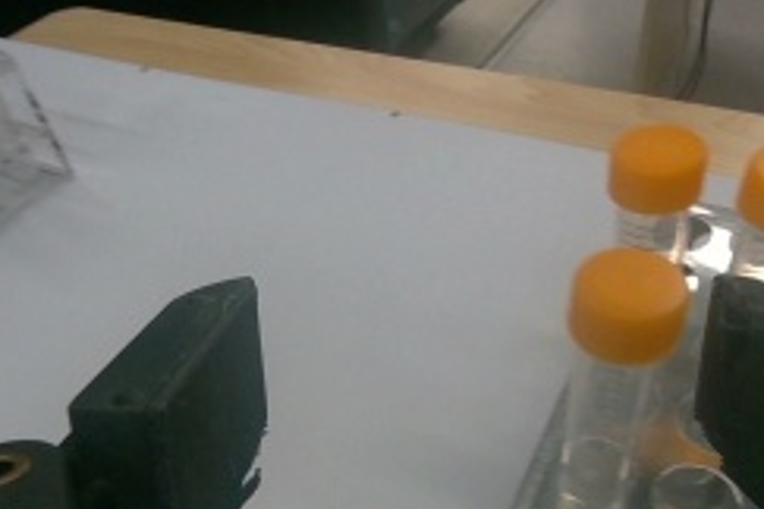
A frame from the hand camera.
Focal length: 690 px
Prompt: I'd like to know the width of the cap at (630, 290). Tell me briefly.
Response: Looks like 20 millimetres.

